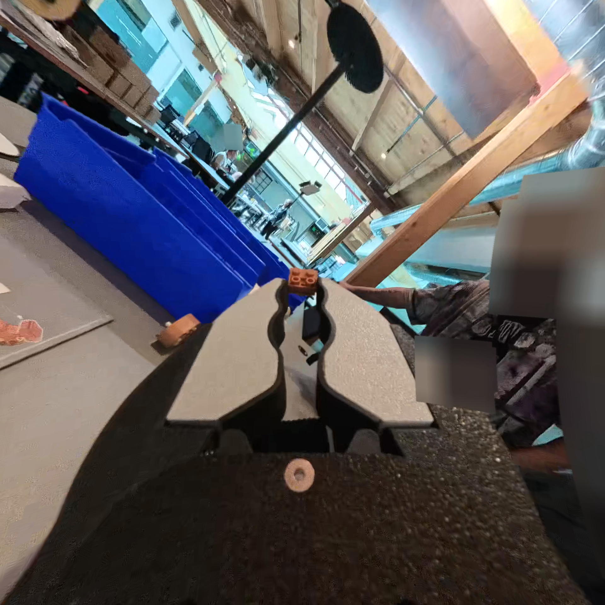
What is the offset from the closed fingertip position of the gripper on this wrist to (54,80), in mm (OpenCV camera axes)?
(-1391, -1236, 1281)

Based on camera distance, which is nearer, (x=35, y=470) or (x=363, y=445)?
(x=363, y=445)

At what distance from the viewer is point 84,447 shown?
16.1 cm

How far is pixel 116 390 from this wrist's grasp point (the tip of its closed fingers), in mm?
180

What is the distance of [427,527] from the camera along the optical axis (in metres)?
0.043

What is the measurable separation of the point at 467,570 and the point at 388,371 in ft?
0.138

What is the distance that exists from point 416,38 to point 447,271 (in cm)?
380.2

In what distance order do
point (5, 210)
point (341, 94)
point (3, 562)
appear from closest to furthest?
point (3, 562) → point (5, 210) → point (341, 94)

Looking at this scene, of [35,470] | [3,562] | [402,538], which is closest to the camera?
[402,538]

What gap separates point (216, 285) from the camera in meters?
0.311

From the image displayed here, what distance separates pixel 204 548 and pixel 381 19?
258.9 cm

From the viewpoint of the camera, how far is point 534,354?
0.858 meters

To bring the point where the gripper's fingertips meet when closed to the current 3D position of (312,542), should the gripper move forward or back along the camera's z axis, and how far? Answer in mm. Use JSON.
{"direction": "back", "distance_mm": 102}

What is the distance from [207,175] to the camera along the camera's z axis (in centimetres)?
387.0

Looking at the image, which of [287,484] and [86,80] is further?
[86,80]

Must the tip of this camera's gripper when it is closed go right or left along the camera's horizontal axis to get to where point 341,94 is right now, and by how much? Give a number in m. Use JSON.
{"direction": "right", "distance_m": 0.725}

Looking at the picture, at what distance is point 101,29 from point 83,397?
2.948 m

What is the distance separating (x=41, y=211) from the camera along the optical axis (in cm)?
28.7

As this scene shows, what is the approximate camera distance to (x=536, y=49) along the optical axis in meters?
1.579

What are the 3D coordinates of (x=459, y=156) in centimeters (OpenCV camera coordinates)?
(206.4, -191.5, 333.5)

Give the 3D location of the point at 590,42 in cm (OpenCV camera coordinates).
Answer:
(135.6, -122.8, 119.7)

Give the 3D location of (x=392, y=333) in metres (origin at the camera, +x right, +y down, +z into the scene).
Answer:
(0.032, 0.011, 0.090)

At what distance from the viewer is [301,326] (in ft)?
3.774

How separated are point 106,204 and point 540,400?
3.947 ft

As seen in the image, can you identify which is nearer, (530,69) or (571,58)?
(571,58)

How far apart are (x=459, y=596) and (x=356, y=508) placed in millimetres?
16

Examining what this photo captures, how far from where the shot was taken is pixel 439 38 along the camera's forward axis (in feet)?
5.548
